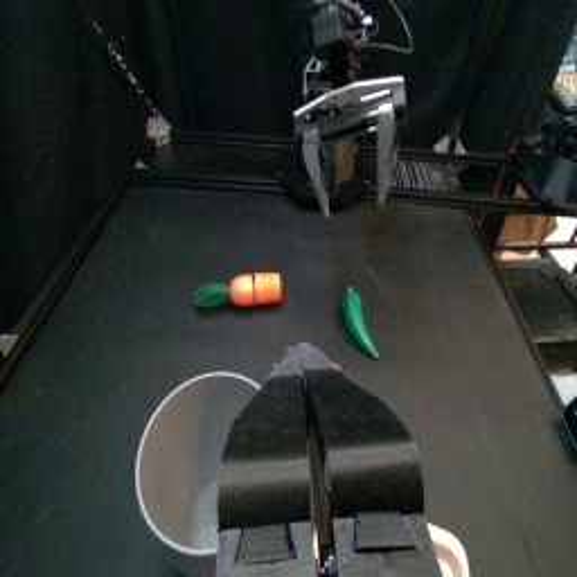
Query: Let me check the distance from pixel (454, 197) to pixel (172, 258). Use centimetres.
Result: ~62.0 centimeters
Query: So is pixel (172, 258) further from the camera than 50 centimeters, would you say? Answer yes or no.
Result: Yes.
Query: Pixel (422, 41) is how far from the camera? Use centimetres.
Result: 82.9 centimeters.
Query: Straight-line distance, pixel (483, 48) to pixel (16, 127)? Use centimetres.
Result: Roughly 97.1 centimeters in a straight line.
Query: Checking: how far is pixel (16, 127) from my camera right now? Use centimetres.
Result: 55.6 centimeters.
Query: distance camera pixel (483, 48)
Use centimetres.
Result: The depth is 83.5 centimeters.
